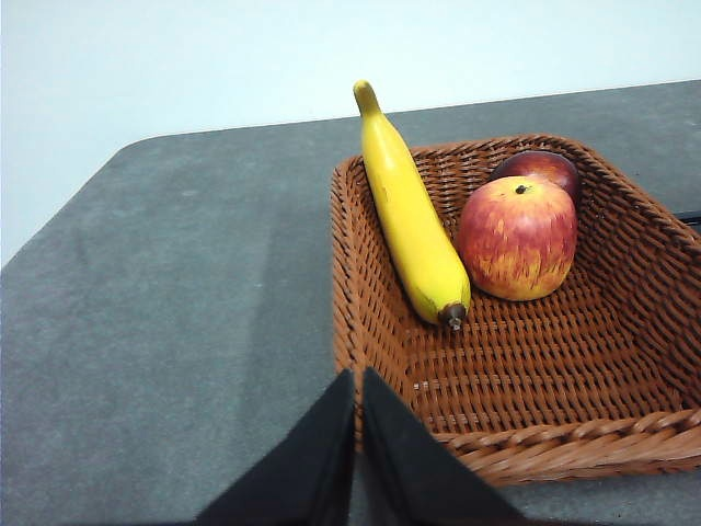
How far does the camera sit from the yellow banana at (411, 215) in mm?
Answer: It's about 326 millimeters away.
How far does the camera sit from the wicker basket at (514, 437) in mm?
Answer: It's about 177 millimeters away.
How far does the camera sit from the red apple at (516, 236) in mm?
Answer: It's about 280 millimeters away.
How far does the camera sit from the darker red fruit at (540, 168) in mm?
Answer: It's about 331 millimeters away.
check: width of the red apple at (516, 236) < 90 millimeters? Yes or no?
Answer: Yes
